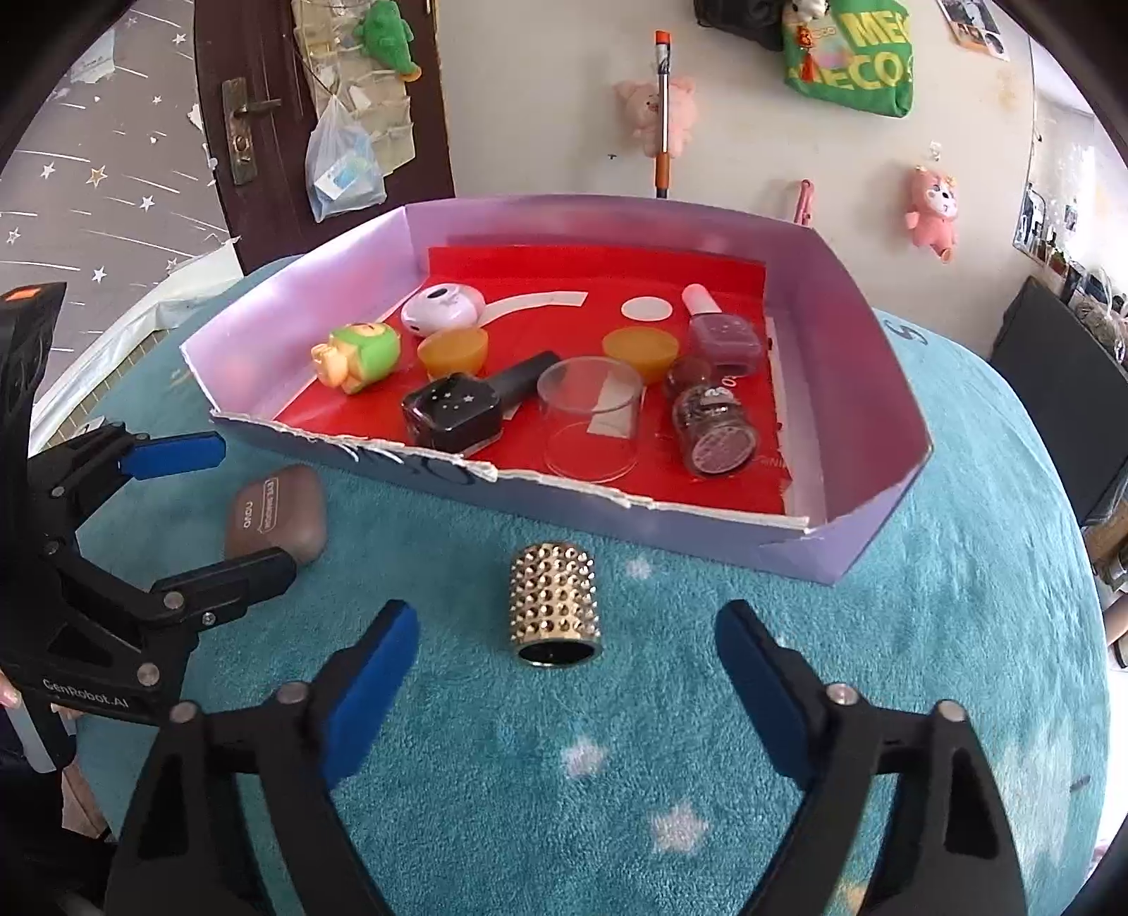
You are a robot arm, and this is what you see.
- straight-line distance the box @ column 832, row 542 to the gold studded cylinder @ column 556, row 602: 8.1 cm
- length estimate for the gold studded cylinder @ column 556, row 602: 3.7 cm
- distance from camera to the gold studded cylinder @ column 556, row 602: 11.4 cm
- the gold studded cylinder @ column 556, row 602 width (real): 2.4 cm
